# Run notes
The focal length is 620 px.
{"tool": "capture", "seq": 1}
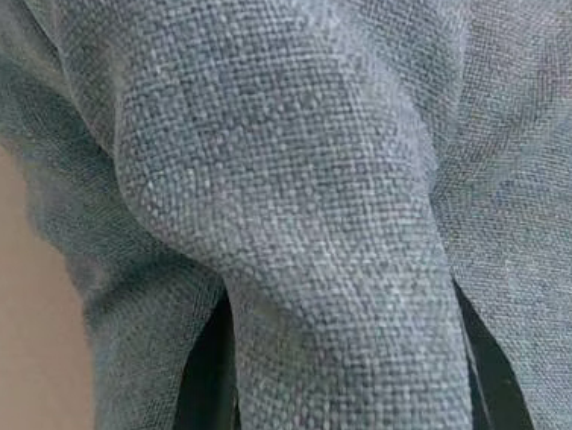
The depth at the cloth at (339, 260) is 6.2 centimetres.
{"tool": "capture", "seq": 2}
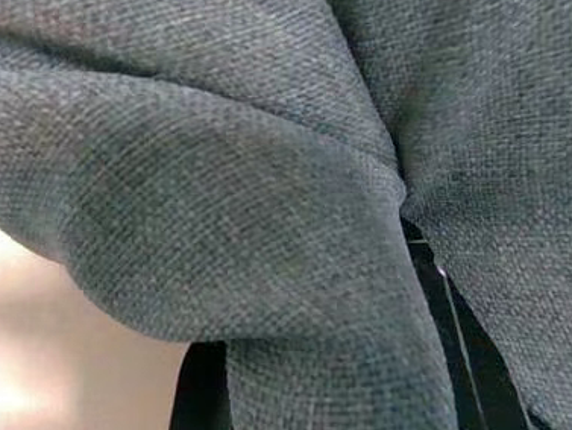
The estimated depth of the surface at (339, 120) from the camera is 6.6 centimetres.
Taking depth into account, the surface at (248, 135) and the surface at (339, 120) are 1.2 centimetres apart.
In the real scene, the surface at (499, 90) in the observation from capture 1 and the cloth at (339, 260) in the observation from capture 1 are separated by 6.6 centimetres, point to point.
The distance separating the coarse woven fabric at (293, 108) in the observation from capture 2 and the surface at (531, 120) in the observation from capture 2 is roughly 2.9 centimetres.
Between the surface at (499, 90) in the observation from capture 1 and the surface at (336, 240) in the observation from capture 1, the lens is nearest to the surface at (336, 240) in the observation from capture 1.
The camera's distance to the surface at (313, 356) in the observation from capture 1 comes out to 6.2 centimetres.
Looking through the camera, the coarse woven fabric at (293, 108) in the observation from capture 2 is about 6.4 centimetres away.
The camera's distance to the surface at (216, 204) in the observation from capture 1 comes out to 6.4 centimetres.
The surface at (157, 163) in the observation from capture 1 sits 6.5 centimetres from the camera.
